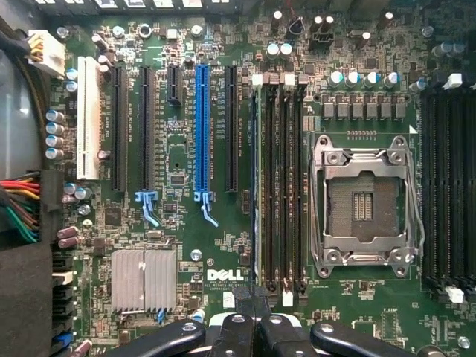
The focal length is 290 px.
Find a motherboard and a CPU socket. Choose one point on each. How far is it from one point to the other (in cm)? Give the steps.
Motherboard: at (278, 148), depth ≈ 21.3 cm
CPU socket: at (364, 210), depth ≈ 21.4 cm
Gap across the image ≈ 7.8 cm
Depth gap = 21.4 − 21.3 = 0.1 cm
Straight-line distance = √(gap across the image² + depth gap²) = √(7.8² + 0.1²) = 7.8 cm
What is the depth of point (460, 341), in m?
0.213
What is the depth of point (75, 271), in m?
0.214
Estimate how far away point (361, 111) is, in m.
0.208
